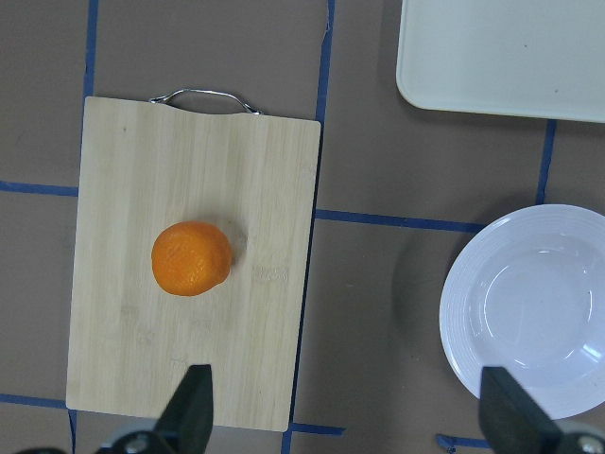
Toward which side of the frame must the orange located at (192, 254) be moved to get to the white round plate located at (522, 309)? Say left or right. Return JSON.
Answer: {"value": "right"}
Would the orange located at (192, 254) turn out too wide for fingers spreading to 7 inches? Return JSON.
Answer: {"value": false}
